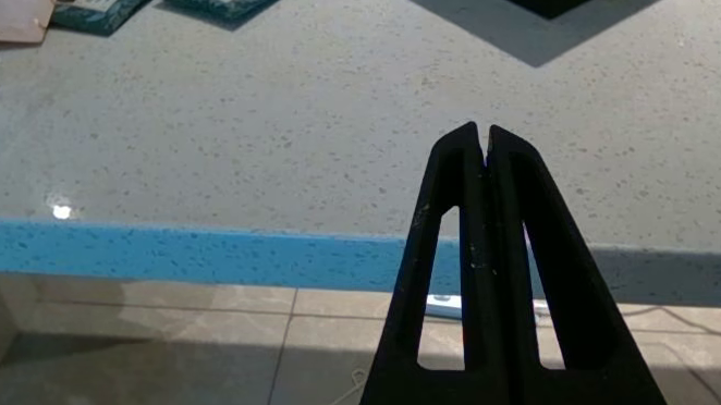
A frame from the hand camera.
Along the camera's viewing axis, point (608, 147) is 378 mm out.
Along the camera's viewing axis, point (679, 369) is 1240 mm out.
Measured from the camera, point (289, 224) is 351 mm away.
